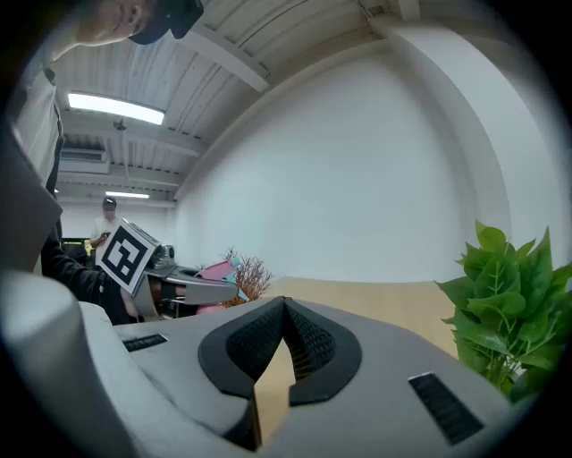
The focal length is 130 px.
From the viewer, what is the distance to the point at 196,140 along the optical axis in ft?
6.769

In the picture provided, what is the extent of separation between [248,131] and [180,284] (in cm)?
178.5

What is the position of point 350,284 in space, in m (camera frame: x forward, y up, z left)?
(0.728, -0.340, -0.381)

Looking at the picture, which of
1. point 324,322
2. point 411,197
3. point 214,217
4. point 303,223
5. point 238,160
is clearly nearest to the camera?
point 324,322

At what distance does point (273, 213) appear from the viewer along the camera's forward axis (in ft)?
3.598

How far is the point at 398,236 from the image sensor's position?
24.30 inches

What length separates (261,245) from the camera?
1162 mm

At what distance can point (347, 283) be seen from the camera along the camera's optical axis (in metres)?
0.746

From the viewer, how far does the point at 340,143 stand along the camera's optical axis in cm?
80.9

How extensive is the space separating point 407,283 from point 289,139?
1323mm

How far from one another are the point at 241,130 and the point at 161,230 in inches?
160.47

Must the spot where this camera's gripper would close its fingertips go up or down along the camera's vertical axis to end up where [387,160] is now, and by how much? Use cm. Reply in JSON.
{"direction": "up", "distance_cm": 45.0}

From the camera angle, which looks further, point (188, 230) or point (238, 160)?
point (188, 230)

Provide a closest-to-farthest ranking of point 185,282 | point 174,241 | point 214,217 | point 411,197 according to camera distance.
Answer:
point 185,282
point 411,197
point 214,217
point 174,241

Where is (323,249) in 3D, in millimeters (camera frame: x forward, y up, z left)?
(853, -143, -240)

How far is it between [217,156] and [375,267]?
2285 mm

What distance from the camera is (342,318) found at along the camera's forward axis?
0.077 m

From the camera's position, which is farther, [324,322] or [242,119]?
[242,119]

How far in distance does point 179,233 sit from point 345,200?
11.385ft

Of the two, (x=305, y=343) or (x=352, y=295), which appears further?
(x=352, y=295)

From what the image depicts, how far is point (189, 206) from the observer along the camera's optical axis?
2.315 metres

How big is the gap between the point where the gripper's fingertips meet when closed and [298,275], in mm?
902

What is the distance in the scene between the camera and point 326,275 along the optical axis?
0.832 m

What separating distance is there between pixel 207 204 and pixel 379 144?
2.086m

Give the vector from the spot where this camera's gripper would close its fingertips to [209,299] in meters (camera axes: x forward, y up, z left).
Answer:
(0.048, -0.044, 0.097)

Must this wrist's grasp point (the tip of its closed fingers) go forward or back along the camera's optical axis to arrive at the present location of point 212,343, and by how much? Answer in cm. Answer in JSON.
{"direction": "back", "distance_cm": 6.0}

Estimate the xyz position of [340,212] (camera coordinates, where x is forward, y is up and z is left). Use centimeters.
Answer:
(80.3, 9.1, -33.5)
